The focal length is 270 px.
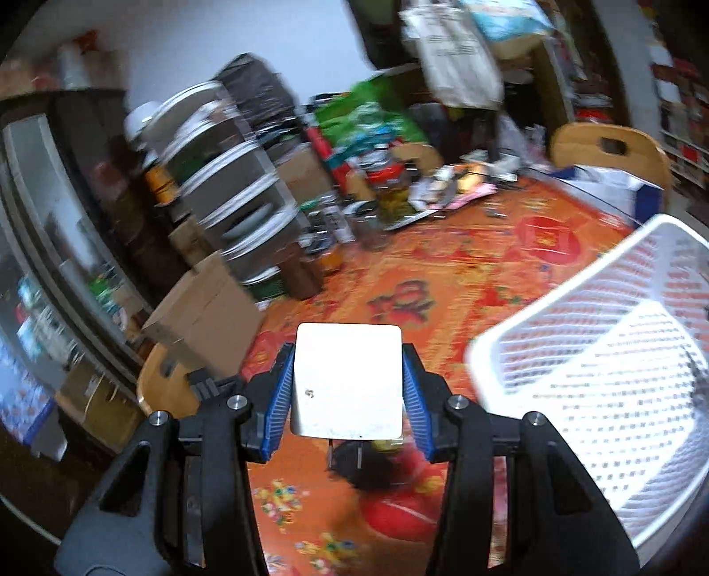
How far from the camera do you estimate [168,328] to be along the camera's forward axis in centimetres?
42.8

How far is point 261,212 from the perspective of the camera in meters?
0.685

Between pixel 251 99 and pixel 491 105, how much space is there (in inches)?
36.70

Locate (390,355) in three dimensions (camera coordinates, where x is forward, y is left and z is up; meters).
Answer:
(0.107, -0.017, -0.031)

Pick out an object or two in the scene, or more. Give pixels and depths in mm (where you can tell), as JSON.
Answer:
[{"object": "white square charger plug", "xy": [348, 381], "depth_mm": 103}, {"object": "white perforated basket", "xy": [590, 355]}, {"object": "cardboard box", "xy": [204, 309], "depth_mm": 507}]

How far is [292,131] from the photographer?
3.236 ft

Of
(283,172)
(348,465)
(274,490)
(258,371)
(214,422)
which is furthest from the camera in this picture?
(283,172)

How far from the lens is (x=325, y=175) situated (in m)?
1.089

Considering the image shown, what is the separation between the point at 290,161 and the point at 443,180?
2.053ft

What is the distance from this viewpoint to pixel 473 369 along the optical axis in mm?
187

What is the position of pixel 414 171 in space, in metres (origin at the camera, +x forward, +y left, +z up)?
(0.725, -0.188, 0.313)

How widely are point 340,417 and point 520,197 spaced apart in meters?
0.670

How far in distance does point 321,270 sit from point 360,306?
0.569 feet

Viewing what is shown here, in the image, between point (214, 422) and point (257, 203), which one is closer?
point (214, 422)

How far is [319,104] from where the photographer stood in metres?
1.223

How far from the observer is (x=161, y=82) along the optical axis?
3.400 feet

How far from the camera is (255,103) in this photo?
921mm

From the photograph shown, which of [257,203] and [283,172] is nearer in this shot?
[257,203]
